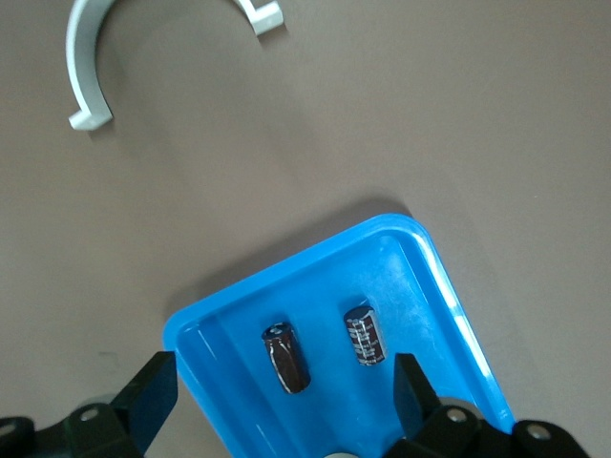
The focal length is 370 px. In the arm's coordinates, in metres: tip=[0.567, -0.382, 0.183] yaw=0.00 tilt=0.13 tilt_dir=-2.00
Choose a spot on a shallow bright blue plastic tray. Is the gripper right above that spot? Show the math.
Shallow bright blue plastic tray: at (383, 261)
Going straight down, the gripper lands at: (306, 268)
Gap right in the picture ≈ 0.070 m
Gap up in the picture ≈ -0.004 m
Picture right, in the arm's axes = (cos(yaw), sin(yaw)) = (cos(0.00), sin(0.00)) = (1.000, 0.000)
Picture up, in the arm's axes = (-sin(yaw), cos(yaw)) = (0.000, 1.000)
Move = gap right × picture right + gap up × picture up = 0.070 × (1.000, 0.000) + (-0.004) × (0.000, 1.000) = (0.070, -0.004) m
Target = tip + move = (0.567, -0.382) + (0.070, -0.004) = (0.637, -0.386) m
Length of the move = √(0.070² + (-0.004)²) = 0.070 m
Lined up (within 0.02 m)? 0.070 ≥ 0.02, so no
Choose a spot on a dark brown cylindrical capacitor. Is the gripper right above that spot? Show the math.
Dark brown cylindrical capacitor: at (279, 338)
Going straight down, the gripper lands at: (306, 268)
Gap right in the picture ≈ -0.027 m
Gap up in the picture ≈ -0.069 m
Picture right, in the arm's axes = (cos(yaw), sin(yaw)) = (cos(0.00), sin(0.00)) = (1.000, 0.000)
Picture up, in the arm's axes = (-sin(yaw), cos(yaw)) = (0.000, 1.000)
Move = gap right × picture right + gap up × picture up = -0.027 × (1.000, 0.000) + (-0.069) × (0.000, 1.000) = (-0.027, -0.069) m
Target = tip + move = (0.567, -0.382) + (-0.027, -0.069) = (0.540, -0.451) m
Length of the move = √((-0.027)² + (-0.069)²) = 0.074 m
Lined up (within 0.02 m)? 0.074 ≥ 0.02, so no
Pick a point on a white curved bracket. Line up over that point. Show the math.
White curved bracket: at (77, 43)
Going straight down, the gripper lands at: (306, 268)
Gap right in the picture ≈ -0.183 m
Gap up in the picture ≈ 0.189 m
Picture right, in the arm's axes = (cos(yaw), sin(yaw)) = (cos(0.00), sin(0.00)) = (1.000, 0.000)
Picture up, in the arm's axes = (-sin(yaw), cos(yaw)) = (0.000, 1.000)
Move = gap right × picture right + gap up × picture up = -0.183 × (1.000, 0.000) + 0.189 × (0.000, 1.000) = (-0.183, 0.189) m
Target = tip + move = (0.567, -0.382) + (-0.183, 0.189) = (0.384, -0.193) m
Length of the move = √((-0.183)² + 0.189²) = 0.263 m
Lined up already (within 0.02 m)? 0.263 ≥ 0.02, so no
